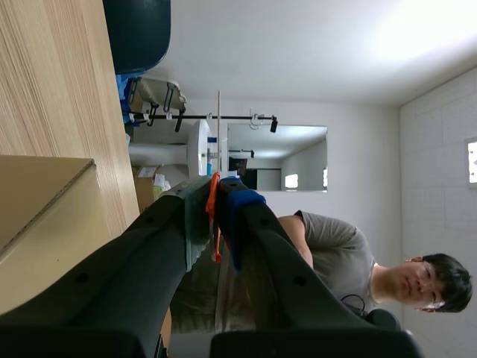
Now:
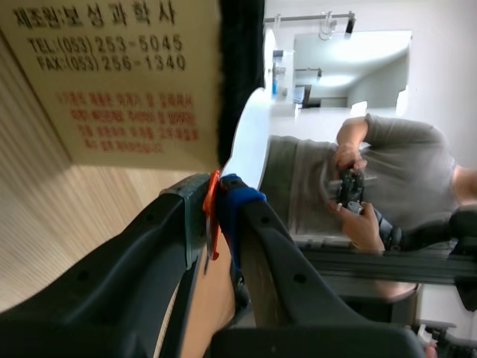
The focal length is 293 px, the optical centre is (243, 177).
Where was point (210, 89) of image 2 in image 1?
out of view
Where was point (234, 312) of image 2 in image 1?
out of view
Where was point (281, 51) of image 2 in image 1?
[215, 138]
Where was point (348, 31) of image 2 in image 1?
[272, 130]
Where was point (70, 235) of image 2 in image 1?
out of view
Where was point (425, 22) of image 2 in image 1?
[336, 120]
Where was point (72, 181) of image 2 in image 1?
out of view
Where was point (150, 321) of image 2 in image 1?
on the gripper
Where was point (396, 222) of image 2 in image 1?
hidden
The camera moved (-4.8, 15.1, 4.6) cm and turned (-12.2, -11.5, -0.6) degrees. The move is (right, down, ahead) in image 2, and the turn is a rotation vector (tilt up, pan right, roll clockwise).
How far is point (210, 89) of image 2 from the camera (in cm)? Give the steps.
Same point in image 1: out of view, so can't triangulate
Depth ≈ 12.7 cm
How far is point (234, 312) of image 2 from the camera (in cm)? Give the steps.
Same point in image 1: out of view, so can't triangulate
Depth ≈ 82.9 cm
